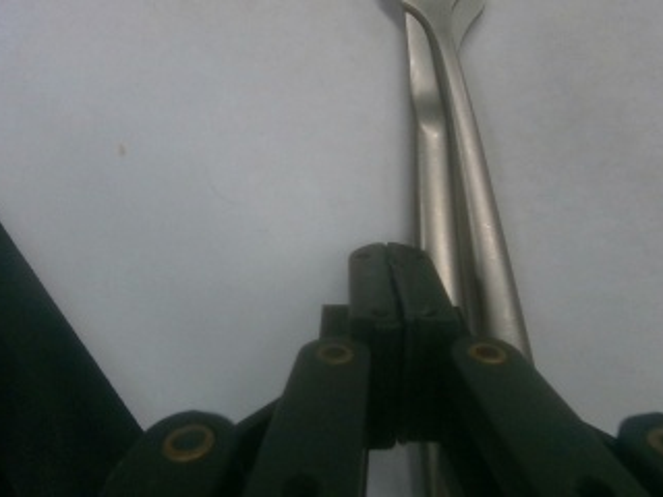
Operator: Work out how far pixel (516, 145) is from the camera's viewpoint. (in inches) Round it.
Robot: 4
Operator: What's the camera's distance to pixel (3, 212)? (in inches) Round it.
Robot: 5
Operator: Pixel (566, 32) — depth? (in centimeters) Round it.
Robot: 11
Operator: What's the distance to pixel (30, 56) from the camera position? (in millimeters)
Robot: 126
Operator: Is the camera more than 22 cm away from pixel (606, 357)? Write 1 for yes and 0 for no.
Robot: 0
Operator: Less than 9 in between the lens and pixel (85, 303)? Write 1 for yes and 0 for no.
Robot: 1
